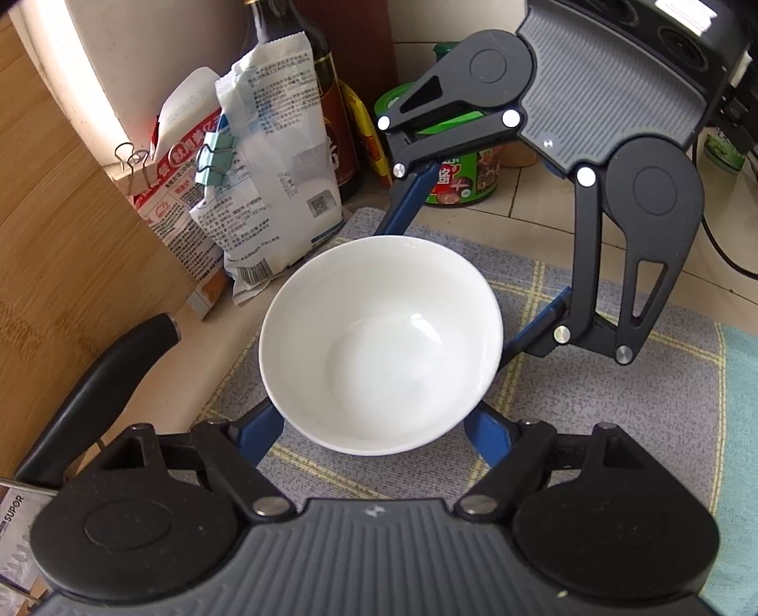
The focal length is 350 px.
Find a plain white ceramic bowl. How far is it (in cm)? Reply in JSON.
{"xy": [382, 344], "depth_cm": 17.8}
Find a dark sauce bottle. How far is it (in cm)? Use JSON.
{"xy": [327, 95], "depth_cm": 21.9}
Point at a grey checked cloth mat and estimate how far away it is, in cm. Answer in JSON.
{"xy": [616, 403], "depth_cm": 16.2}
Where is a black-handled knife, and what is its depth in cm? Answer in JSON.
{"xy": [95, 389], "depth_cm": 13.3}
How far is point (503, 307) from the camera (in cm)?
21.0
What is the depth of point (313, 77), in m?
0.191
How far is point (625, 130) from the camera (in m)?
0.090
